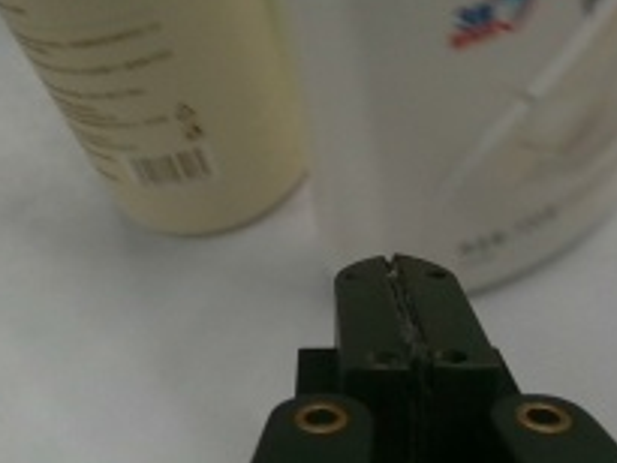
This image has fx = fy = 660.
Kindly provide the distance between the white bottle near (495, 79) and the green bottle near (130, 61). Measure in meters. 0.090 metres
Measure the straight-line distance from the spot at pixel (281, 82) to the spot at pixel (419, 43). Measure in meters. 0.076 metres
In this picture, how far from the camera is the white bottle near (495, 79)? Measure in meters. 0.139 metres
depth of the green bottle near (130, 61)
Measure in meters. 0.169 metres
camera to the spot at pixel (422, 130) distance pls
Measure in meters. 0.147 metres
Does the spot at pixel (386, 248) sit beyond the 0.079 metres mark from the camera? (yes/no) yes
In terms of depth, which comes first from the camera: the spot at pixel (419, 43) or the spot at pixel (13, 332)? the spot at pixel (419, 43)
Is it more than 0.15 metres from the camera to the spot at pixel (31, 193)? (yes/no) yes
